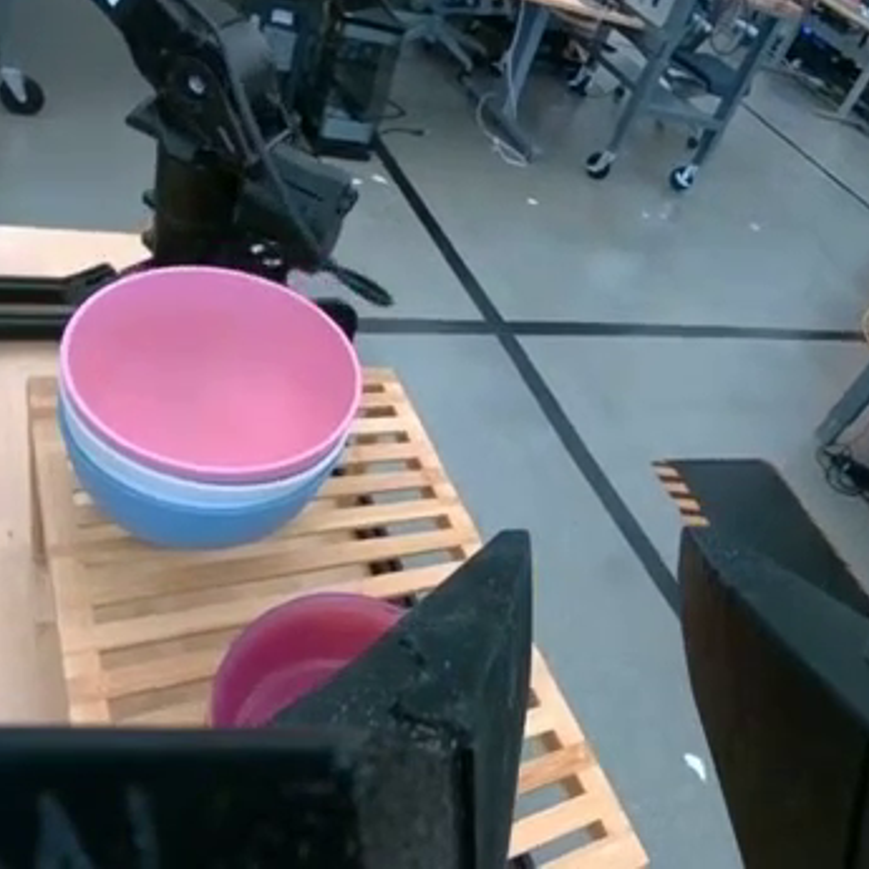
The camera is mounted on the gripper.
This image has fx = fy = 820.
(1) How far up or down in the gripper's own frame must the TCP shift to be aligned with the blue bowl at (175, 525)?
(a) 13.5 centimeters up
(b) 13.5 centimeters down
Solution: (b) 13.5 centimeters down
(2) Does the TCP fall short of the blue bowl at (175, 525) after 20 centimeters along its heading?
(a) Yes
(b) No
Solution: (a) Yes
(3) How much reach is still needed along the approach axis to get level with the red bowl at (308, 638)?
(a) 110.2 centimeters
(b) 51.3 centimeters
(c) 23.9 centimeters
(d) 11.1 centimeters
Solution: (c) 23.9 centimeters
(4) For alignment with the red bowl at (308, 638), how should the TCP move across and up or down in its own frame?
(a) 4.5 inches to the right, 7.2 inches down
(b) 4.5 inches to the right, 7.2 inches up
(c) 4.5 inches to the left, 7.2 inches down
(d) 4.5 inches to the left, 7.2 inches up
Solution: (c) 4.5 inches to the left, 7.2 inches down
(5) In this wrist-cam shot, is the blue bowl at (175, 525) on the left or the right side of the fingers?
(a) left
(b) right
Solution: (a) left
